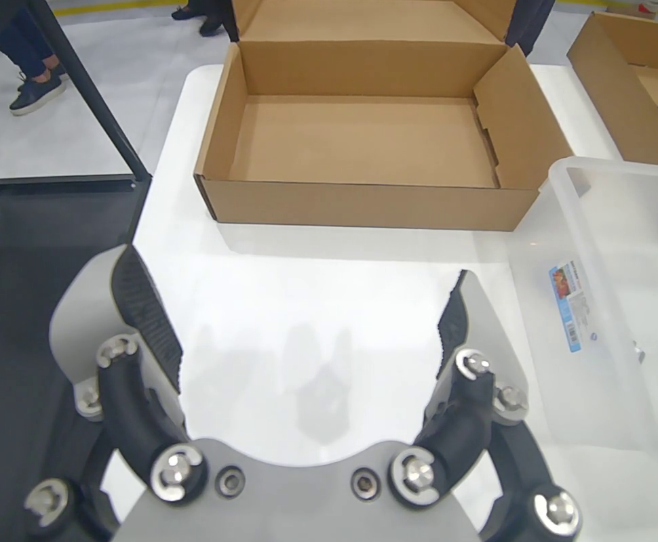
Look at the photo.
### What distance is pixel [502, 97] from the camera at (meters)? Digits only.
0.367

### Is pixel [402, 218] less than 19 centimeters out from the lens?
No

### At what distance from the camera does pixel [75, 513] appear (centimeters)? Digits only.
6.1

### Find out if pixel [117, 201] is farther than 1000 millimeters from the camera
No

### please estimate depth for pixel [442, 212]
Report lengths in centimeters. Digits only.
29.7

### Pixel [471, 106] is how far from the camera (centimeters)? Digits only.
41.4

